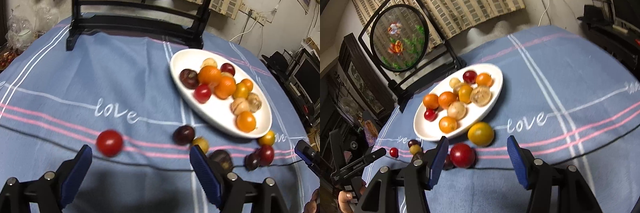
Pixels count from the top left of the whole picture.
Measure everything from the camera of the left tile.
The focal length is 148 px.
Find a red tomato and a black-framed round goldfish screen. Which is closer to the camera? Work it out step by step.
Red tomato: pixel (110, 143), depth ≈ 15.4 cm
Black-framed round goldfish screen: pixel (140, 26), depth ≈ 35.4 cm
Comparison: 15.4 < 35.4
Closer: red tomato
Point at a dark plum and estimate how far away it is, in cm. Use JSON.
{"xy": [184, 134], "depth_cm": 18.2}
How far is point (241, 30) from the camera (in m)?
0.864
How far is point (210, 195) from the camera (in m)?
0.069
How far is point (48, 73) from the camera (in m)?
0.233
